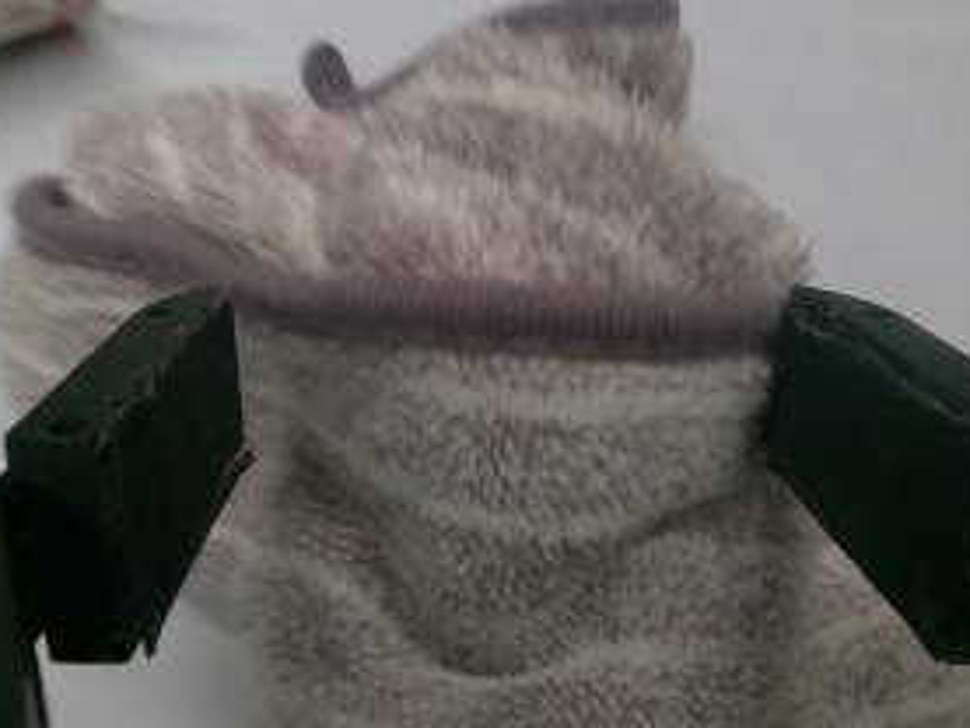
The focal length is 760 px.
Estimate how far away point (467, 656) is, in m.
0.094
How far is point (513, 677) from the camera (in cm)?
9.2
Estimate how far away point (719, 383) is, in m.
0.092
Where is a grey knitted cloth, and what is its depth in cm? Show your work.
Position in the image: (520, 547)
Edge pixels: (242, 605), (779, 303)
Span in the image = sqrt((779 - 242)^2 + (605 - 303)^2) = 616 px
Physical span: about 7.8 cm
Depth = focal length * physical span / span in the image = 760 * 7.8 / 616 = 9.6 cm
